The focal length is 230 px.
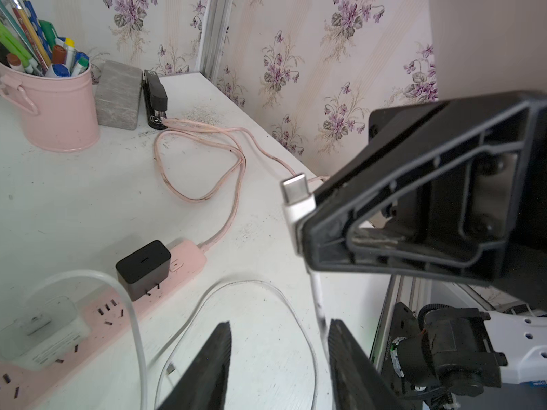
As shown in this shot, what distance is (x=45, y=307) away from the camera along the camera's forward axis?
0.634ft

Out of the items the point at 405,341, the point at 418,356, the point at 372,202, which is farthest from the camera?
the point at 405,341

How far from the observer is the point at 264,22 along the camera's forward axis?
57.9 centimetres

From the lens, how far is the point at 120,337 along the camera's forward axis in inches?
10.52

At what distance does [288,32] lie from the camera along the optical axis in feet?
1.842

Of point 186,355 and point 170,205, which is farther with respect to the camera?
point 170,205

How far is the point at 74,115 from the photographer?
342 millimetres

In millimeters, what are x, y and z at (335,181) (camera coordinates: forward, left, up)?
(83, -23, 8)

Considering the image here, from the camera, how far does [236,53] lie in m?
0.660

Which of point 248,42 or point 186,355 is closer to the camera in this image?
point 186,355

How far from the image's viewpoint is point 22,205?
0.306 meters

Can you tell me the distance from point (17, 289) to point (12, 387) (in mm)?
100

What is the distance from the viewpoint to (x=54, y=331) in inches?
7.40

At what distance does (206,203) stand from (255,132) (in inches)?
10.47

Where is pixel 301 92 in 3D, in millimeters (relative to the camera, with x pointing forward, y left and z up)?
(610, -74, 282)

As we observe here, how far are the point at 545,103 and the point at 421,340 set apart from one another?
386mm

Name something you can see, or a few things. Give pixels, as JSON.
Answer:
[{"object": "plug", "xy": [295, 194]}, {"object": "cable", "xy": [318, 301]}]
